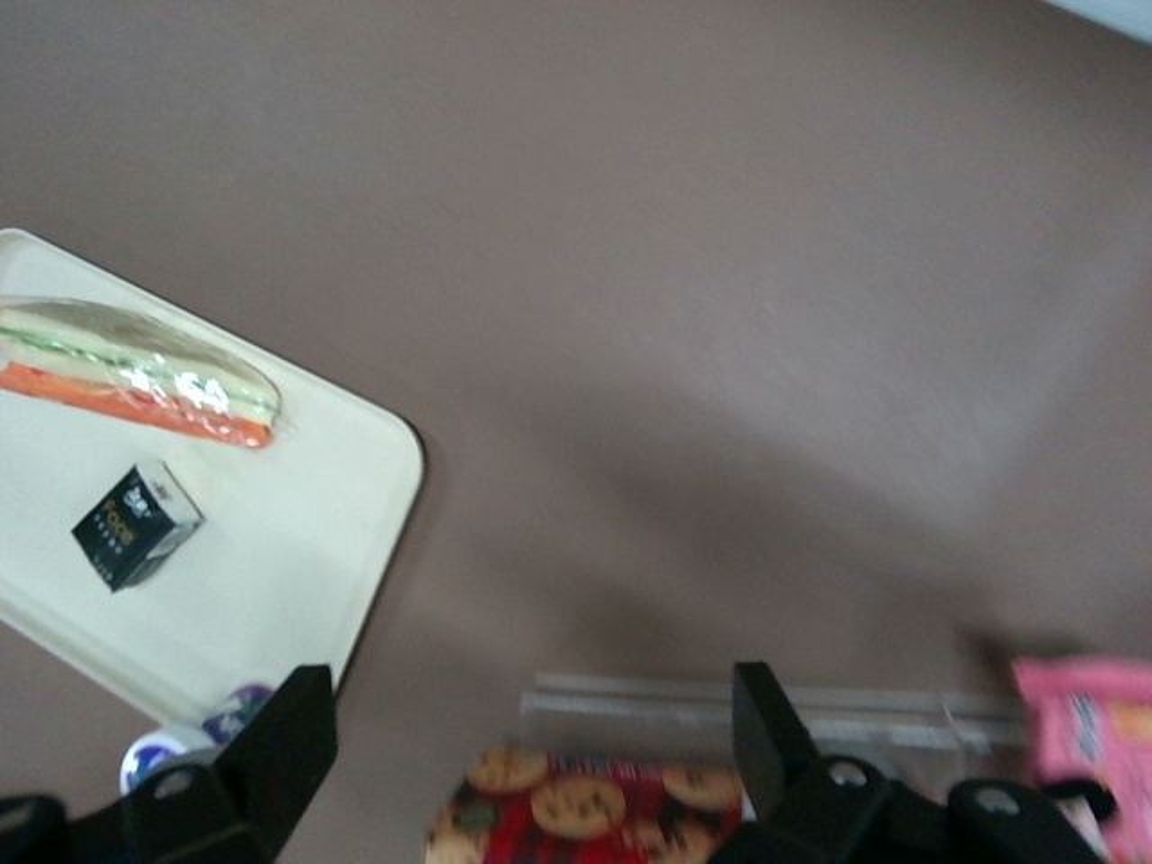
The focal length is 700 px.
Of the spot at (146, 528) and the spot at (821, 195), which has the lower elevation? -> the spot at (821, 195)
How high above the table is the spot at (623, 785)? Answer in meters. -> 0.056 metres
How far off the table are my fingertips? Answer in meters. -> 0.254 metres
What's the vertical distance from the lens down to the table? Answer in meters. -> 0.402 metres
